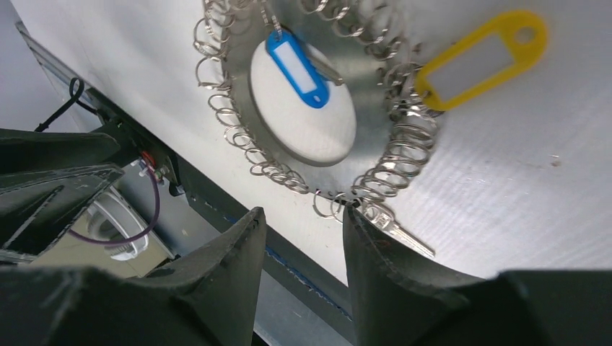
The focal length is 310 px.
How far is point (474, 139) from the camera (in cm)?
13.7
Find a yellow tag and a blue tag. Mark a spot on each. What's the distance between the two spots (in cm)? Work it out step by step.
Yellow tag: at (496, 53), depth ≈ 11.2 cm
Blue tag: at (286, 52), depth ≈ 17.0 cm
Difference in the image plane ≈ 8.3 cm
Depth difference = 17.0 − 11.2 = 5.8 cm
Straight-line distance = √(difference in the image plane² + depth difference²) = √(8.3² + 5.8²) = 10.1 cm
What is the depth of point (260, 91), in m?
0.211
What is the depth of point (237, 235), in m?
0.102
